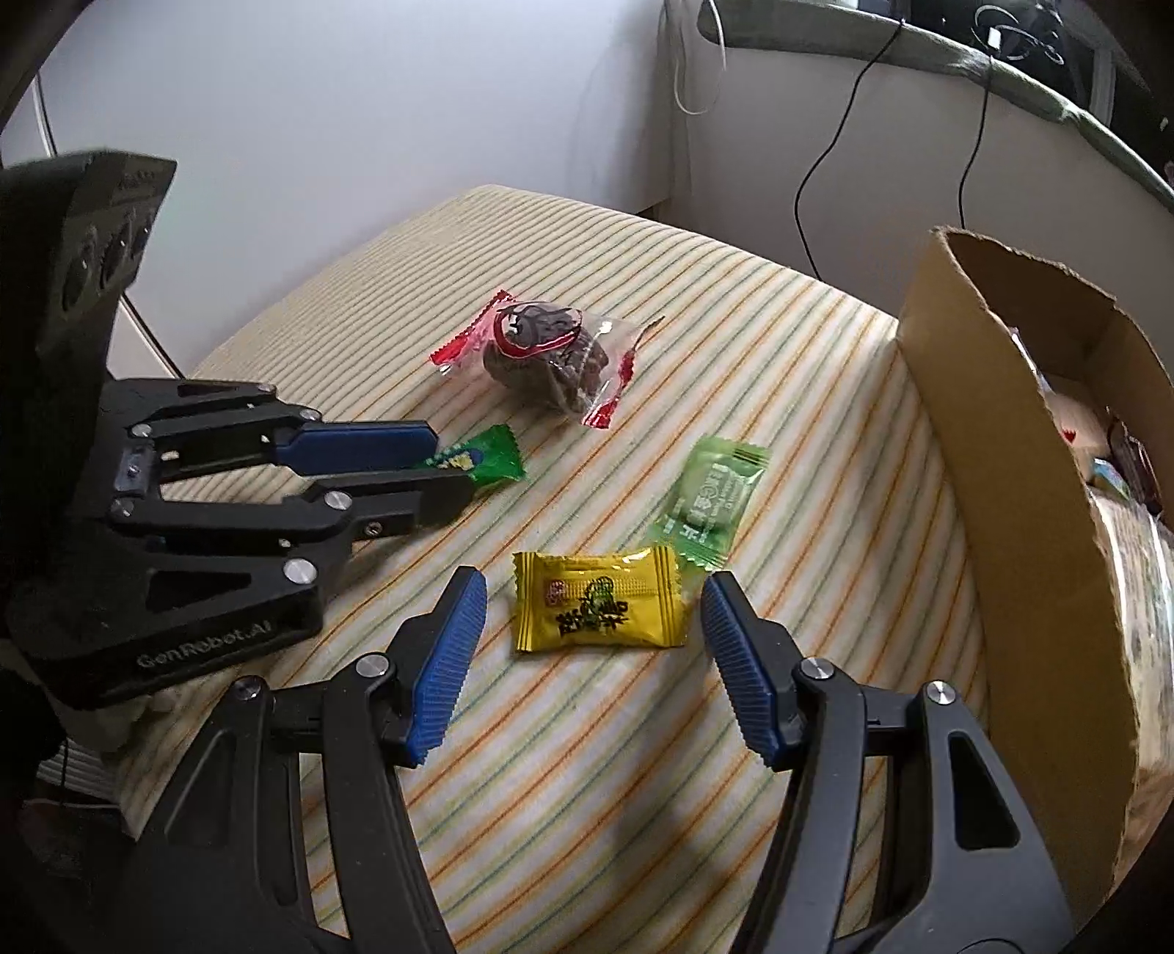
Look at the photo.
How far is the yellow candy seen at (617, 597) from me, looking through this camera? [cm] Estimated at 11.3 cm.
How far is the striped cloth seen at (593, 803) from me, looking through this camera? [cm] Estimated at 9.0 cm.
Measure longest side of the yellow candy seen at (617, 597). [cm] My estimate is 4.4 cm.
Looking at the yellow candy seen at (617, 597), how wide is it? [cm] It's about 2.3 cm across.
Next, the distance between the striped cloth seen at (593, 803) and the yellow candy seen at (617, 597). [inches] Around 2.2 in.
